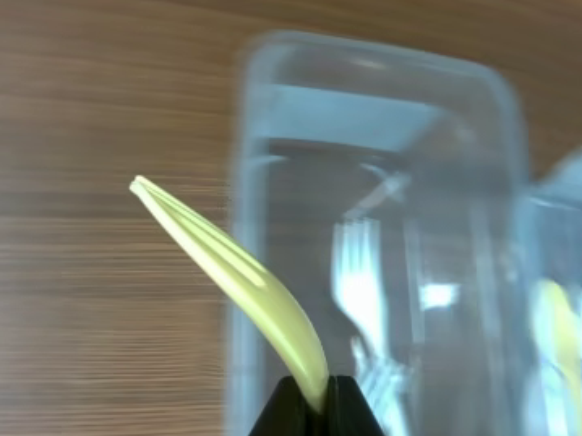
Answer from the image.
> At what distance from the camera does point (193, 123) appear, in mm? A rough figure will do. Spell it out.
three hundred eleven millimetres
> For point (547, 363) and point (17, 341), whose distance to the camera is larger?
point (547, 363)
> From the camera's viewpoint, is point (461, 266) closer in than point (148, 297)? True or false?
false
> Compute the depth of point (576, 433) in camera coordinates. Answer in mm. A rough figure will do. Spell it out.
three hundred eleven millimetres
